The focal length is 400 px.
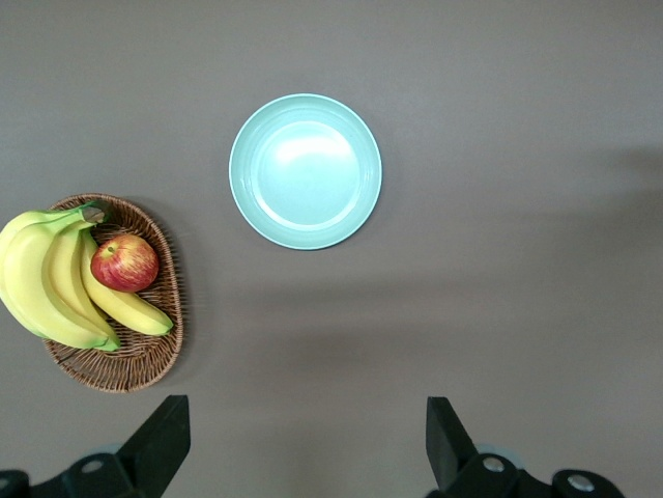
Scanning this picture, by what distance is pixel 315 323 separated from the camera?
0.572 metres

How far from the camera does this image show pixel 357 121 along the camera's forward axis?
1.674 ft

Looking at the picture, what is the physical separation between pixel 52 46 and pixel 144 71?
12.7 cm

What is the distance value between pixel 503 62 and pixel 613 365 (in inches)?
17.49

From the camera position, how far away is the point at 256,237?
1.829 ft

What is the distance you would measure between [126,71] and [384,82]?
344 mm

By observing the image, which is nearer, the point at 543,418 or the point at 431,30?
the point at 431,30

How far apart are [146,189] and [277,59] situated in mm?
250

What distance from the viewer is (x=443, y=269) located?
1.817 feet

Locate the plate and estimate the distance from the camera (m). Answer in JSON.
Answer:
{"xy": [306, 171], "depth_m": 0.536}

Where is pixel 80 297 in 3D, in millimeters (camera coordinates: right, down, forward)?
(-321, 55, 502)

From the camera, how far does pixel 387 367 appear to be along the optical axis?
1.893ft

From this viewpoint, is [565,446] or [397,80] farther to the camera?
[565,446]

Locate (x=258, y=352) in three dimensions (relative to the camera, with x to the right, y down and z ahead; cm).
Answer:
(-11.1, 14.3, 58.2)

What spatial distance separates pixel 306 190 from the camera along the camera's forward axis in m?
0.539

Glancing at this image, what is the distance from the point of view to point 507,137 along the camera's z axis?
0.525 m

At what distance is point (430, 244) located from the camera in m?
0.549

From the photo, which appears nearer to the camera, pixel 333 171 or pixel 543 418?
pixel 333 171

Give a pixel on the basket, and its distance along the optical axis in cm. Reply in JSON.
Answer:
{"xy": [171, 311], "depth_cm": 55.8}
